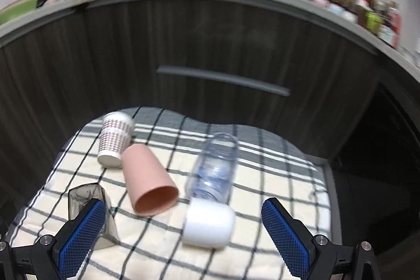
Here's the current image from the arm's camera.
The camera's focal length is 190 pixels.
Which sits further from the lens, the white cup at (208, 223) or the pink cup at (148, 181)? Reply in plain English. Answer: Of the pair the pink cup at (148, 181) and the white cup at (208, 223), the one farther out is the pink cup.
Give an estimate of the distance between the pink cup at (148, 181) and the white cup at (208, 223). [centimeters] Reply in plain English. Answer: The straight-line distance between the pink cup at (148, 181) and the white cup at (208, 223) is 10.2 cm.
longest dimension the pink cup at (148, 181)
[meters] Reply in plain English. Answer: The object referred to as the pink cup at (148, 181) is roughly 0.126 m long.
